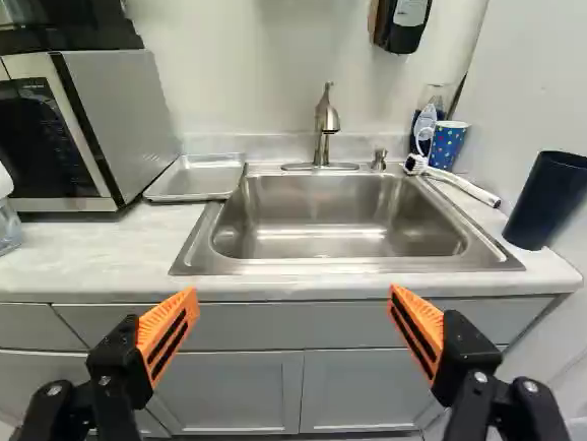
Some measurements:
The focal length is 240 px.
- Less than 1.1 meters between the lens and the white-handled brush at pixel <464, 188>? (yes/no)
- yes
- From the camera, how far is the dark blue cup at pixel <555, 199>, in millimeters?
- 406 millimeters
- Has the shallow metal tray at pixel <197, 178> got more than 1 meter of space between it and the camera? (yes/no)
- no
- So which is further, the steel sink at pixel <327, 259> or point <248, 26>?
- point <248, 26>
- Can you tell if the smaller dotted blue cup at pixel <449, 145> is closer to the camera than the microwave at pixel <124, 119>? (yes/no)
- no
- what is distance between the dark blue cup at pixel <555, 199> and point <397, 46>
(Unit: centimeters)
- 52.3 centimeters
